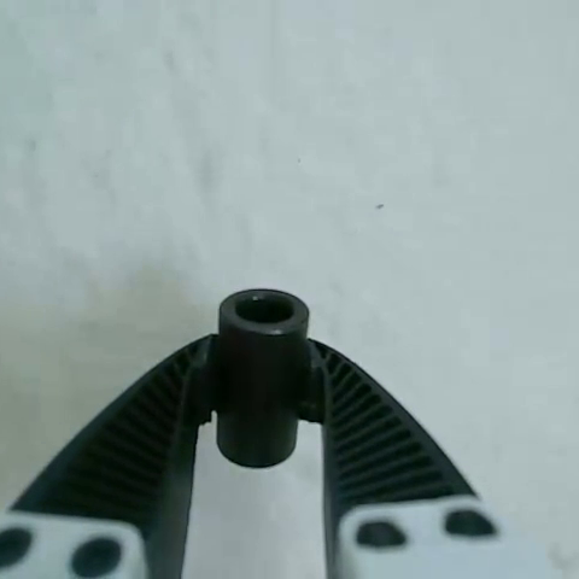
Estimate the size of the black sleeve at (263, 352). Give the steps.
Actual span: about 4.1 cm
Opposite edges: (260, 467), (265, 290)
Span in the image = sqrt((265 - 260)^2 + (467 - 290)^2) = 177 px
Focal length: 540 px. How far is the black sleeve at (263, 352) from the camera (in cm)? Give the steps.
Distance from the camera = focal length * actual span / span in the image = 540 * 4.1 / 177 = 12.5 cm
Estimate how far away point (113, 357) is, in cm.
15.5
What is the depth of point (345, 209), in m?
0.164
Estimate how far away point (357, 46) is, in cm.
16.7
